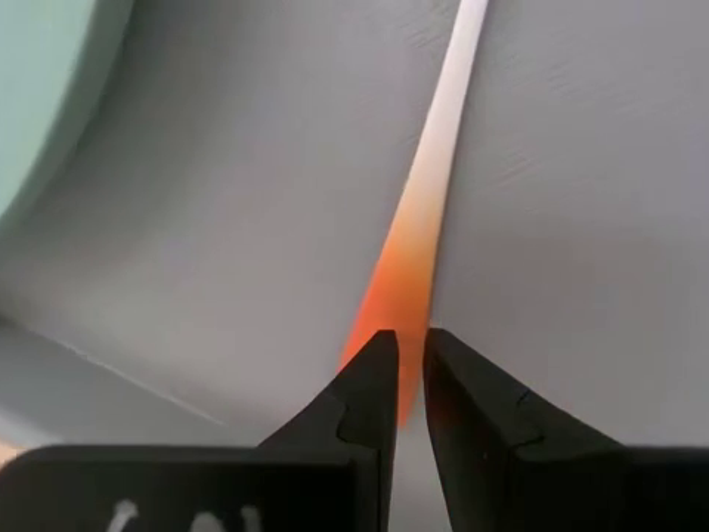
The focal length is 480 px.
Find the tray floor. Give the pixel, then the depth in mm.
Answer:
(625, 222), 102 mm

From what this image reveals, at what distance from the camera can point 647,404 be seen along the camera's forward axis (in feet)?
0.365

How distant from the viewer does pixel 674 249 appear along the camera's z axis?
10.1cm

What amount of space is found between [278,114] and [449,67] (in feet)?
0.135

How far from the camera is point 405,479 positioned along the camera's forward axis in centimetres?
13.0

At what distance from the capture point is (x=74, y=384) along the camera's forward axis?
0.141 m

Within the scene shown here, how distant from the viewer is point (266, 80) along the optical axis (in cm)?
11.4

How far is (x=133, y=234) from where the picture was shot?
13.4 cm

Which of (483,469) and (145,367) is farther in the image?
(145,367)

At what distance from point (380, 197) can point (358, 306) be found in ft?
0.093

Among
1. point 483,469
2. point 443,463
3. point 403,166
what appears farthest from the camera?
point 403,166

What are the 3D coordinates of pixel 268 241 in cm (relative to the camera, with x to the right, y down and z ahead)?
(-2.2, -0.6, 12.4)

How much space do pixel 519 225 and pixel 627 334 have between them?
3.6 centimetres

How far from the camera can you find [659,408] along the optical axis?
0.111 metres

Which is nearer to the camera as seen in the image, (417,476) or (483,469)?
(483,469)

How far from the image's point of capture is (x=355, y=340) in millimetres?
125

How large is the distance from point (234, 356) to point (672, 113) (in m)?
0.121

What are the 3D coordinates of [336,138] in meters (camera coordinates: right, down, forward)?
(-0.004, -0.030, 0.113)
